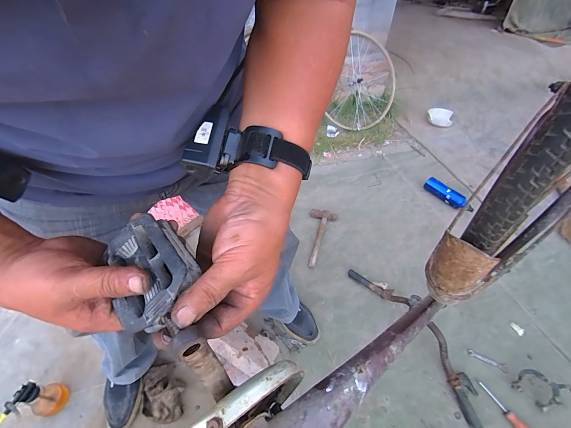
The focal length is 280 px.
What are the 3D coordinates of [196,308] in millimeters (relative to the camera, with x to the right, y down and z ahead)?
(-64, 68, 197)

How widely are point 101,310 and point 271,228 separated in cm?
15.2

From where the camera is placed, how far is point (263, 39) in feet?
0.838

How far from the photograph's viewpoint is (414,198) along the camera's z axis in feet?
4.436

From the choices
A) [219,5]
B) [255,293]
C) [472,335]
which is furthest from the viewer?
[472,335]

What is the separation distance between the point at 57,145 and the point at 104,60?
0.104m

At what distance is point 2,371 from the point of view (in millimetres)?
830

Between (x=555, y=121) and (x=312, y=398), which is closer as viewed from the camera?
(x=555, y=121)

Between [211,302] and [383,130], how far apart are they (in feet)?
5.963

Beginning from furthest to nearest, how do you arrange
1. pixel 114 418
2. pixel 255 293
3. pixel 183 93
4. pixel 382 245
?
pixel 382 245
pixel 114 418
pixel 255 293
pixel 183 93

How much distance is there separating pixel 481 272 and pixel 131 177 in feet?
1.288

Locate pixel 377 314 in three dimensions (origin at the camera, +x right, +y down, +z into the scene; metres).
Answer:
(0.321, 0.351, 0.966)

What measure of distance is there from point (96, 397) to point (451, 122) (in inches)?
88.20

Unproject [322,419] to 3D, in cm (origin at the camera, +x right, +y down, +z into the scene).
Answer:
(3.9, 22.1, 29.6)

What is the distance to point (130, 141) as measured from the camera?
0.708 ft

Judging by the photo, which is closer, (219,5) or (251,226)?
(219,5)

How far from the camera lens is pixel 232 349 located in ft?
2.540

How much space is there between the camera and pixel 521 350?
854 mm

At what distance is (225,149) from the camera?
25.5cm

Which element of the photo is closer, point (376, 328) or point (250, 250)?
point (250, 250)

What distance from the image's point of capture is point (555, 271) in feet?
3.326

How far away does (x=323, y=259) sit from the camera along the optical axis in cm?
115.1

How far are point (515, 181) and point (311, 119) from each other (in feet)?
0.599
